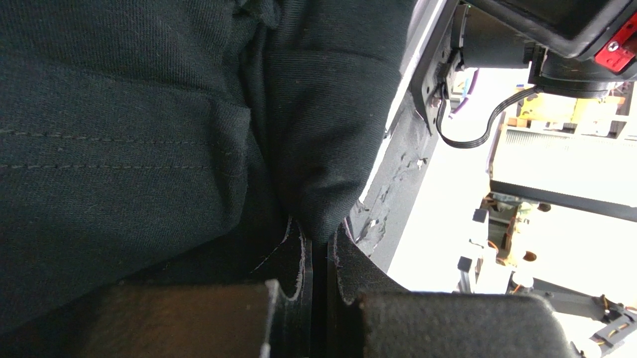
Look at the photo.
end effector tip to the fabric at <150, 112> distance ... 8 cm.
